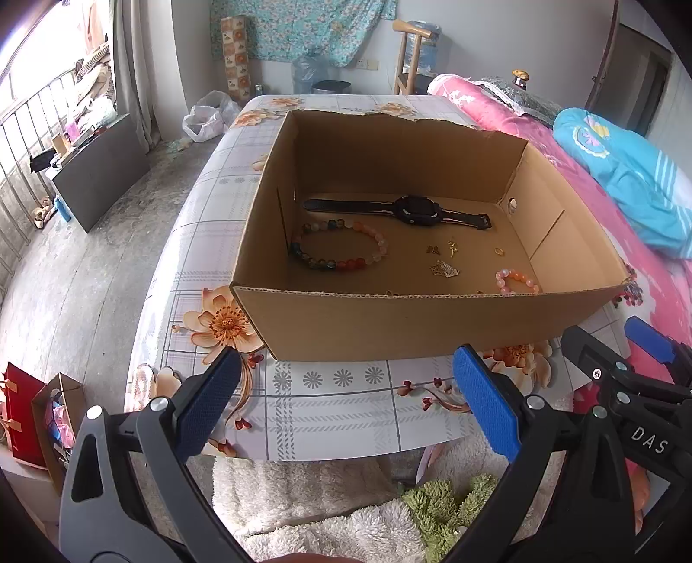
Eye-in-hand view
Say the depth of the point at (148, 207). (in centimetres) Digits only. 98.0
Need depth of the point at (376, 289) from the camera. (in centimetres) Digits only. 24.7
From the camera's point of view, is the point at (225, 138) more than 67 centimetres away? No.
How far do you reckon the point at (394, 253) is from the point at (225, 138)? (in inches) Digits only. 16.2
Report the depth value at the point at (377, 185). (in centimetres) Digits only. 31.8
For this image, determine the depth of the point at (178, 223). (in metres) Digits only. 0.291
